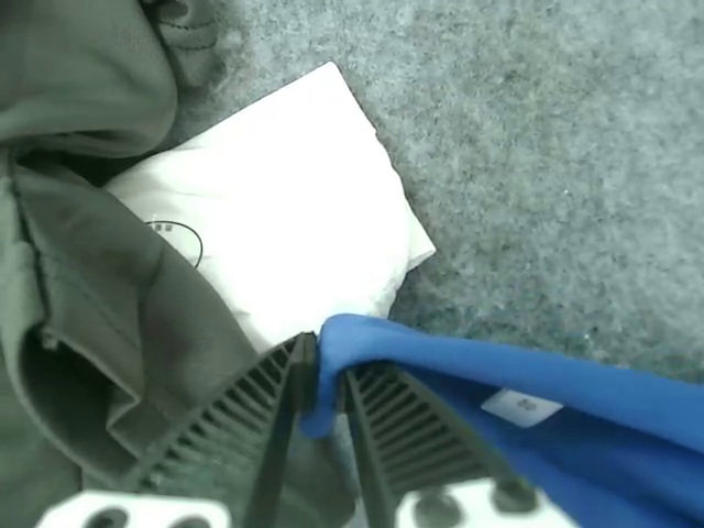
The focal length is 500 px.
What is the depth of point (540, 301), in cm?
15.7
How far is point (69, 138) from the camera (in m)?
0.118
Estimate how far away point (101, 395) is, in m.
0.109
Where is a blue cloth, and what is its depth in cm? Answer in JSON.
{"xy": [617, 457], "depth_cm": 13.2}
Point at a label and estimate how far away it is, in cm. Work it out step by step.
Location: (521, 409)
Endpoints: (487, 400), (548, 417)
Apparent size = √((548 − 487)² + (417 − 400)²) = 63 px
Real size ≈ 1.6 cm
Depth = focal length × real size / apparent size = 500 × 1.6 / 63 = 12.7 cm
